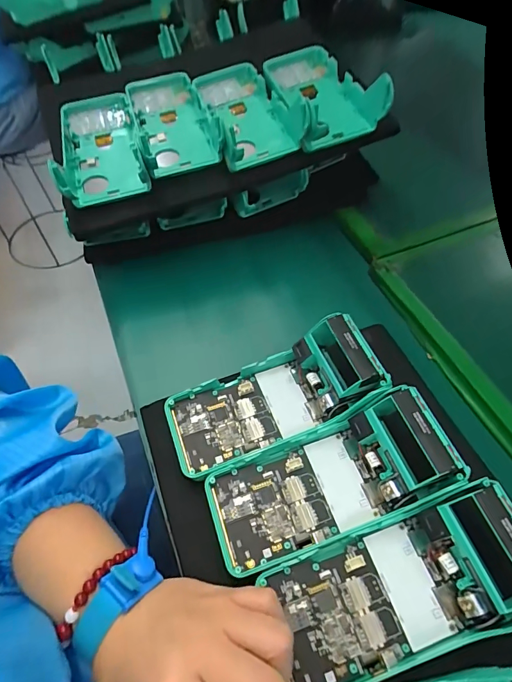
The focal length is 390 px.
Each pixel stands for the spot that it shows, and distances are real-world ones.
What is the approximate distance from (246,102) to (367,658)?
0.516 m

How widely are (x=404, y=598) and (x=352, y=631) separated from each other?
0.041 metres

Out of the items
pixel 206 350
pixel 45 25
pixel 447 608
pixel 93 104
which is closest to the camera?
pixel 447 608

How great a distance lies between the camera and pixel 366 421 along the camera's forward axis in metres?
0.290

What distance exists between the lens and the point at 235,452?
1.023 ft

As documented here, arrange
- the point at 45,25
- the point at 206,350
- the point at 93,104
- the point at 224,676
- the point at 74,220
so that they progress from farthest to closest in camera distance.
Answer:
the point at 45,25 > the point at 206,350 > the point at 93,104 > the point at 74,220 > the point at 224,676

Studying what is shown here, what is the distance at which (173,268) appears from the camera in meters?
0.489

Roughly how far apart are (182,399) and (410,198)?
2.244 feet

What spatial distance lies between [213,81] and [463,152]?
523mm

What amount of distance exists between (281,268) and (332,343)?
0.191m

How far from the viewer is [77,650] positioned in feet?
0.789

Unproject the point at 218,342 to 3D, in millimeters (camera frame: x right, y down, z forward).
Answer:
(-52, 2, 543)

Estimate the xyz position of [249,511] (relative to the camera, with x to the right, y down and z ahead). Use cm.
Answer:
(-0.4, 12.4, 28.6)

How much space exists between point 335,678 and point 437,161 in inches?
31.83

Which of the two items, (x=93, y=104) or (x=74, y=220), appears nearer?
(x=74, y=220)

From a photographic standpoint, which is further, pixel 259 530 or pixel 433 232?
pixel 433 232

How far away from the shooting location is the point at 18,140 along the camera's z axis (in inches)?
45.50

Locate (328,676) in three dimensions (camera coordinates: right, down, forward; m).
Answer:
(0.043, 0.201, 0.234)

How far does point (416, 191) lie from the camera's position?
2.585 ft

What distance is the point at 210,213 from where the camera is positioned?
18.08 inches

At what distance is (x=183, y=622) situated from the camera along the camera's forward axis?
8.61 inches

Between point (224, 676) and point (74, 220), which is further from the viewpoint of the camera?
point (74, 220)

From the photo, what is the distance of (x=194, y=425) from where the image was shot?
323mm
